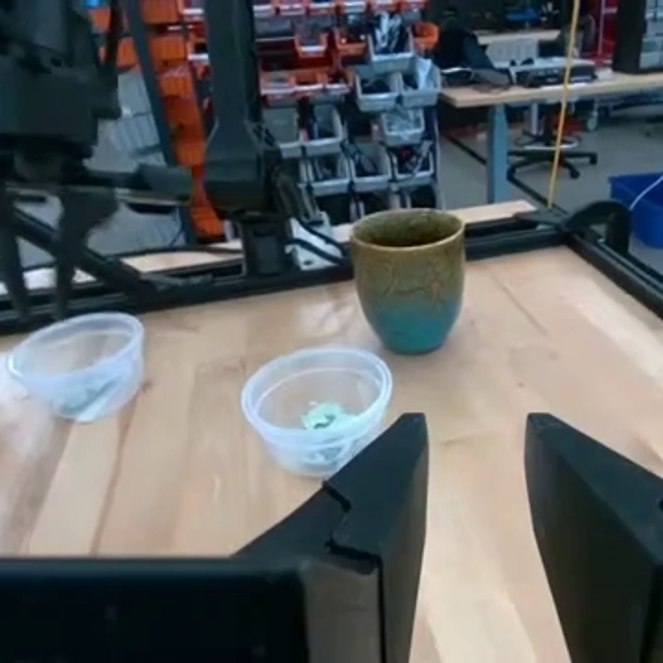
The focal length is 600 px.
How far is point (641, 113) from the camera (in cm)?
455.3
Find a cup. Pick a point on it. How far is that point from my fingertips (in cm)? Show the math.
Where the fingertips would meet: at (473, 436), depth ≈ 10.9 cm
Cup: at (409, 232), depth ≈ 55.2 cm
Ahead = object depth - fingertip depth = 55.2 - 10.9 = 44.3 cm
Right of the fingertips ≈ -1.6 cm
Down from the fingertips ≈ -11.3 cm
Straight-line distance = √(ahead² + right² + down²) = √(44.3² + (-1.6)² + (-11.3)²) = 45.7 cm
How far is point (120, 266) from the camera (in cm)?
63.1
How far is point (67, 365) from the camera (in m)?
0.522
